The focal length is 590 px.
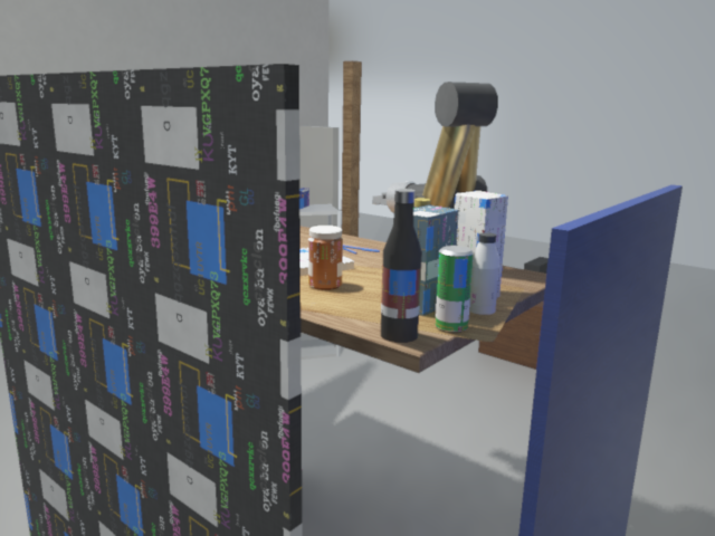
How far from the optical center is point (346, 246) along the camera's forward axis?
4.960ft

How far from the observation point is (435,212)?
1016mm

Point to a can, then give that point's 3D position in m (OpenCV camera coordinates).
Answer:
(454, 288), at (0.152, 0.032, 0.928)

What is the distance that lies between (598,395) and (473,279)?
0.901ft

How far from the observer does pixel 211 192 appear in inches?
25.85

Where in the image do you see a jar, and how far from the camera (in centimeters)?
(325, 258), 113.7 centimeters

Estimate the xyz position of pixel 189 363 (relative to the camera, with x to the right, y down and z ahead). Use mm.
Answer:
(-215, 122, 754)

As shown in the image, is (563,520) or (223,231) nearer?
(223,231)

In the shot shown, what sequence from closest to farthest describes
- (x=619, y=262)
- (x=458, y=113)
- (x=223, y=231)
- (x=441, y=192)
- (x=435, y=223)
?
(x=223, y=231)
(x=619, y=262)
(x=435, y=223)
(x=458, y=113)
(x=441, y=192)

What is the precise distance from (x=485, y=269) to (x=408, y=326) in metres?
0.203

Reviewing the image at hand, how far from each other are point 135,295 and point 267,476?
0.308 m

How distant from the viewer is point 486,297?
3.387ft

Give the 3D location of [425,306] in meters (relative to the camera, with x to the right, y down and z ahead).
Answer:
(0.117, 0.067, 1.023)

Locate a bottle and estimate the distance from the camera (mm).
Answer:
[401, 274], 880 mm

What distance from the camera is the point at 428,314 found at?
3.401 ft

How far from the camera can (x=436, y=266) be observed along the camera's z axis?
1.027 m

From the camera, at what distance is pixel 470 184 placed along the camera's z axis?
4.218 feet

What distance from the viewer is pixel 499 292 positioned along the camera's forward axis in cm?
113.7

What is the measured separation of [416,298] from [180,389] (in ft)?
1.190

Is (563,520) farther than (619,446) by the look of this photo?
No
